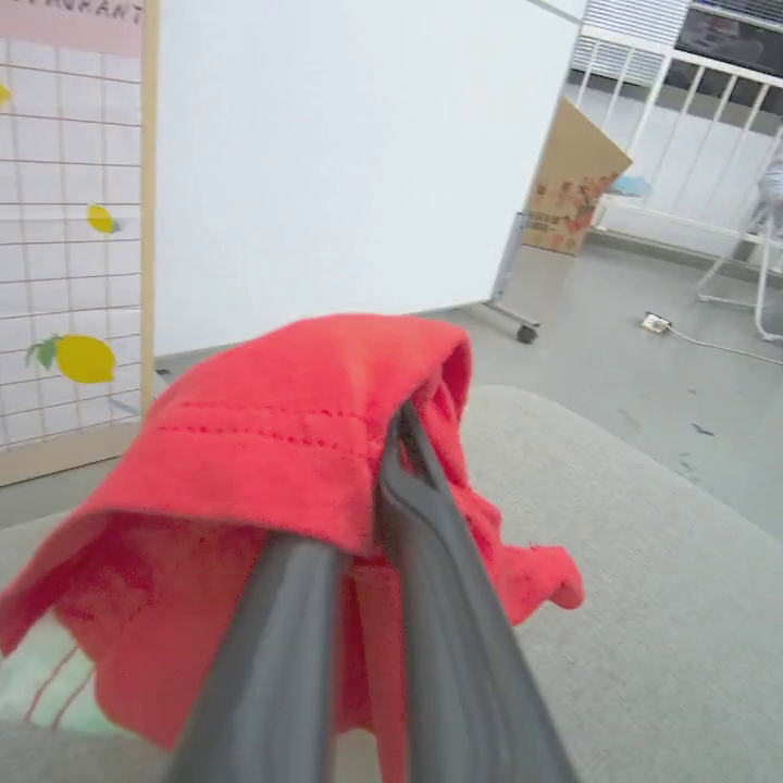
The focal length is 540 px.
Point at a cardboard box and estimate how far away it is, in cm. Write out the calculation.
Pixel: (587, 161)
Opposite edges: (558, 250), (596, 127)
Size in pixels = √((596 - 558)² + (250 - 127)²) = 129 px
Actual size ≈ 61.7 cm
Depth = focal length · actual size / size in pixels = 540 · 61.7 / 129 = 258.3 cm
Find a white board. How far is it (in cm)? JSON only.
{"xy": [355, 110], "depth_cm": 105.6}
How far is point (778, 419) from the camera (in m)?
1.661
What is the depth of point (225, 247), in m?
1.037
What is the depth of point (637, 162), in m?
3.203
